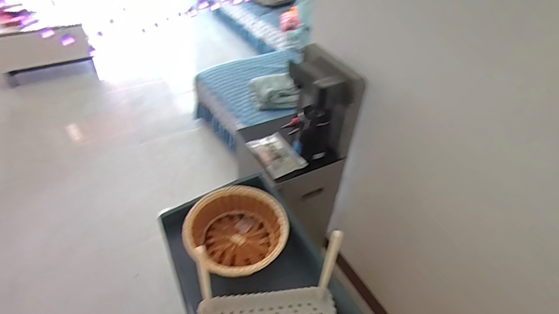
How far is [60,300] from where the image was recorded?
6.540ft

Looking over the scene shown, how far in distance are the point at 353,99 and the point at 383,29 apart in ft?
0.76

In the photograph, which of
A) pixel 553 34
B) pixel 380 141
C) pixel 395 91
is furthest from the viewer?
pixel 380 141

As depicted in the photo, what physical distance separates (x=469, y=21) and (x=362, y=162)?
20.41 inches

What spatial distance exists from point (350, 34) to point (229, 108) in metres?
1.19

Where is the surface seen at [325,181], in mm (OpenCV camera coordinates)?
(182, 97, 1299)

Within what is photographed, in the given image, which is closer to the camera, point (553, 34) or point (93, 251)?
point (553, 34)

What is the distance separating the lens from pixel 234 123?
2.14 metres

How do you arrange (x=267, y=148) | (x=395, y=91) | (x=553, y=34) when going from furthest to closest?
(x=267, y=148)
(x=395, y=91)
(x=553, y=34)

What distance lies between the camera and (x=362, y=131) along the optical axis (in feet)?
3.67

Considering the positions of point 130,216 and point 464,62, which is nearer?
point 464,62

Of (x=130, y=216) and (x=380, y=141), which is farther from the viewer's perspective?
(x=130, y=216)

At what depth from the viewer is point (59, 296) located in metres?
2.00

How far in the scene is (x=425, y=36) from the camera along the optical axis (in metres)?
0.85

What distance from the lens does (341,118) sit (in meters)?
1.14

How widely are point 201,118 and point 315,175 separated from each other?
152.4 centimetres

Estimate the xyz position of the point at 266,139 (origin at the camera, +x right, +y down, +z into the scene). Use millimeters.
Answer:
(-51, -66, 1271)

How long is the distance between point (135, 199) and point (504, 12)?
2.18 m

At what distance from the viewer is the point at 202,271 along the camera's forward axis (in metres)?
0.67

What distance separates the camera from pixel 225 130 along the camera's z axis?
230.1cm

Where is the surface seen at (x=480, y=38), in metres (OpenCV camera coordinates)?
(0.483, -0.285, 0.797)

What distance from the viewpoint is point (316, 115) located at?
1.14 metres

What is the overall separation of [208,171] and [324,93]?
144.5 cm
